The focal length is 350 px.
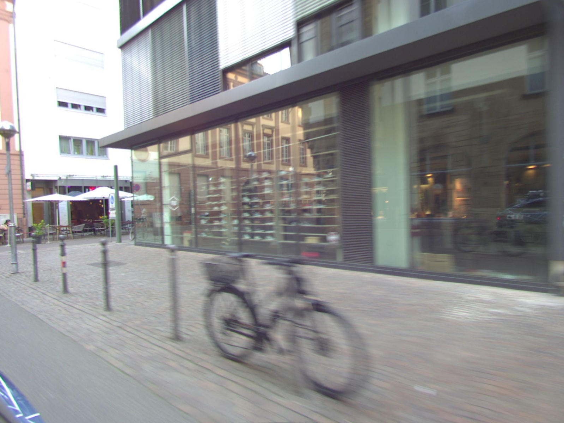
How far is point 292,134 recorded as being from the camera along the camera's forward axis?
8.02 metres

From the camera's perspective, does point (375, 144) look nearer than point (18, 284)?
Yes

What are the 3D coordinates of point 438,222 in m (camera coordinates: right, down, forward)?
(2.69, 0.18, 6.01)

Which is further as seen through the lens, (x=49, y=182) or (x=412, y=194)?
(x=49, y=182)

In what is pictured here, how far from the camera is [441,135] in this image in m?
9.12

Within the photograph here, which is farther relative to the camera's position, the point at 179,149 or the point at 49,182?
the point at 49,182

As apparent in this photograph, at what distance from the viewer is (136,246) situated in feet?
44.3

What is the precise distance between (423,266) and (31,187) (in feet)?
70.1

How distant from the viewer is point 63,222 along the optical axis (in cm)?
2188

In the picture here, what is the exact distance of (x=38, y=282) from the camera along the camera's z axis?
7725 mm

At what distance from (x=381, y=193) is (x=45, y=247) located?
15.1 m

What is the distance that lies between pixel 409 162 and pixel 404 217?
108cm

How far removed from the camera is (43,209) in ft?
72.8

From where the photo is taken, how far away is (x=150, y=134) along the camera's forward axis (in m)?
11.7

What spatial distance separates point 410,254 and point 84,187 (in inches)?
877

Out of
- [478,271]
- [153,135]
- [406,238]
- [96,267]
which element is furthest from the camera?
[153,135]

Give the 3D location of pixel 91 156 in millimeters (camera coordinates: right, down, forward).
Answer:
(-12577, -3533, 23327)

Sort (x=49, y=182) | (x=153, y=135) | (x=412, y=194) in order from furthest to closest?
(x=49, y=182) → (x=153, y=135) → (x=412, y=194)

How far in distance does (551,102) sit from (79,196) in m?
22.8

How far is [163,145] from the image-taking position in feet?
41.2

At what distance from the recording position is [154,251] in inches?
471

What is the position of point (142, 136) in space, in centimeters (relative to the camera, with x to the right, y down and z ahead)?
(-477, -249, 1209)

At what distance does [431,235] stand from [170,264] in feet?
20.5
